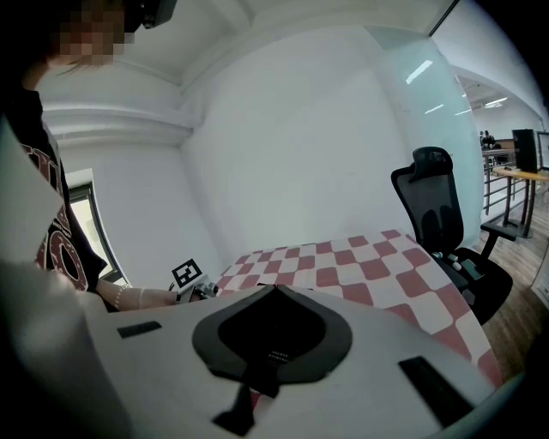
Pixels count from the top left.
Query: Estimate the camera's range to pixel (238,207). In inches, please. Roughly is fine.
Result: 51 inches.
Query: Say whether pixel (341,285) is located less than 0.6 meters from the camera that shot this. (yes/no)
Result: Yes.
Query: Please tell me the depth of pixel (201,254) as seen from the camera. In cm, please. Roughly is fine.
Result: 139 centimeters.
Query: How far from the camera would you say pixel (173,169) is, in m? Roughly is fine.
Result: 1.24 meters.
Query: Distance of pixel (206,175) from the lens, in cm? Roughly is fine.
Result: 130 centimeters.
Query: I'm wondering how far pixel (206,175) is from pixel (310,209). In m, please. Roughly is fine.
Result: 1.16 meters.
